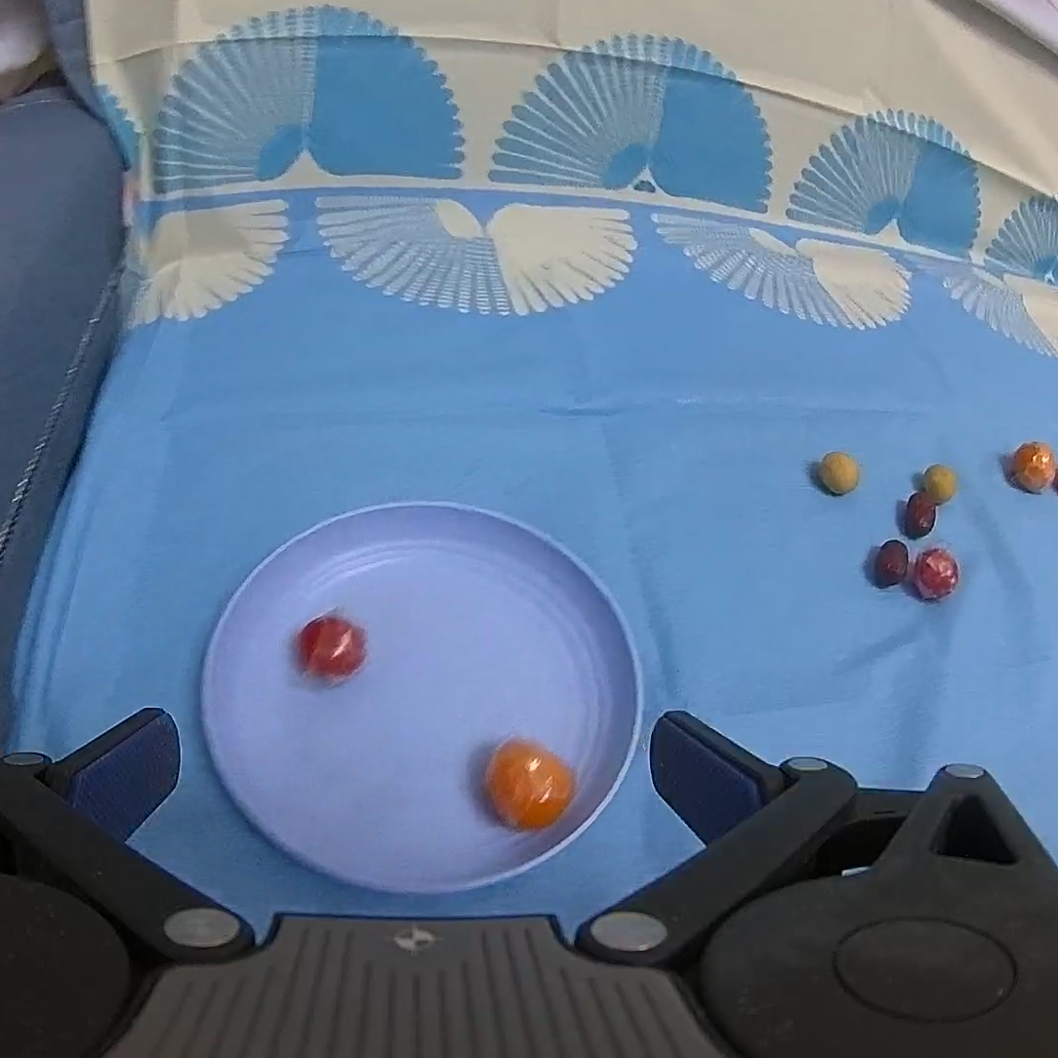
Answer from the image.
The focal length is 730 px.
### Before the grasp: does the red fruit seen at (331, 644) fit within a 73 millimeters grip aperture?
Yes

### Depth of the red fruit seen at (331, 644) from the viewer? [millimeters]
Close to 332 millimeters.

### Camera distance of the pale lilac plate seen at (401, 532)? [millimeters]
382 millimeters, roughly.

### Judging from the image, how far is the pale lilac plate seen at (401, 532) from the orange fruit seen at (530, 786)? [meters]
Just about 0.153 meters.

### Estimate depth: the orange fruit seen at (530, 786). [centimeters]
Close to 28.6 centimeters.

